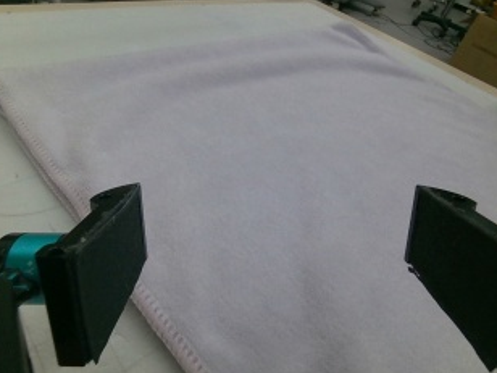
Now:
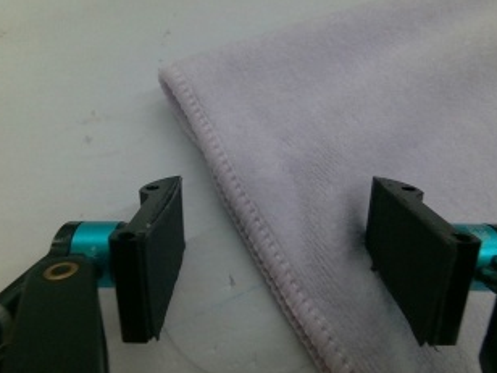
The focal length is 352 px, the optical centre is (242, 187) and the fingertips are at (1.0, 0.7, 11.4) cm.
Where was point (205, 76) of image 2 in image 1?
[13, 80]
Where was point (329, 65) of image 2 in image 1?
[99, 80]
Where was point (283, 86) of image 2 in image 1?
[66, 87]
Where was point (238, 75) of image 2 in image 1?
[35, 80]
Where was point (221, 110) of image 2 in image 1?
[23, 98]
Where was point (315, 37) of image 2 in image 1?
[90, 66]
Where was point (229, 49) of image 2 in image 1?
[30, 68]
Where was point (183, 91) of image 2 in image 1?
out of view
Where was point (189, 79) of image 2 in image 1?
[1, 81]
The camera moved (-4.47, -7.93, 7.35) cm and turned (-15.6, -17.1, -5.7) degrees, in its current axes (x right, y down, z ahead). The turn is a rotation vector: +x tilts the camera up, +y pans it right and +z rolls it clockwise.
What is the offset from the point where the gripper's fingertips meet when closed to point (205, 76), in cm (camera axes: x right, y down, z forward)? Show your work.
Same point in image 1: (13, 80)
Lens distortion: small
Without the rotation = (13, 80) rotated by (15.6, 17.1, 5.7) degrees = (138, -32)
Shift in y = -32 − 76 = -108 px
Pixels from centre = -32 − 187 = -219 px
Depth = (focal length × move down − pixels from centre × move ahead) ÷ shift = (352 × (-7.93) − (-219) × 7.35) ÷ (-108) = (-2791.36 − (-1609.65)) ÷ (-108) = -1181.71 ÷ (-108) = 10.9 cm
Right of the camera = (x − centre x) × depth ÷ focal length = (205 − 242) × 10.9 ÷ 352 = -1.1 cm
Down from the camera = (y − centre y) × depth ÷ focal length = (76 − 187) × 10.9 ÷ 352 = -3.4 cm
From the fingertips = (right, down, depth) − fingertips = (-1.1, -3.4, 10.9) − (1.0, 0.7, 11.4) = (-2.1, -4.1, -0.5) cm
Is that point where the fingertips would close? no
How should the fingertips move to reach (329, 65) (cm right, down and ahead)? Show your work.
Same point in image 1: (99, 80)
Lens distortion: small
Without the rotation = (99, 80) rotated by (15.6, 17.1, 5.7) degrees = (217, -35)
Shift in x = 217 − 329 = -112 px
Pixels from centre = 217 − 242 = -25 px
Depth = (focal length × move right − pixels from centre × move ahead) ÷ shift = (352 × (-4.47) − (-25) × 7.35) ÷ (-112) = (-1573.44 − (-183.75)) ÷ (-112) = -1389.69 ÷ (-112) = 12.4 cm
Right of the camera = (x − centre x) × depth ÷ focal length = (329 − 242) × 12.4 ÷ 352 = 3.1 cm
Down from the camera = (y − centre y) × depth ÷ focal length = (65 − 187) × 12.4 ÷ 352 = -4.3 cm
From the fingertips = (right, down, depth) − fingertips = (3.1, -4.3, 12.4) − (1.0, 0.7, 11.4) = (2.1, -5.0, 1.0) cm
Is that point where the fingertips would close? no
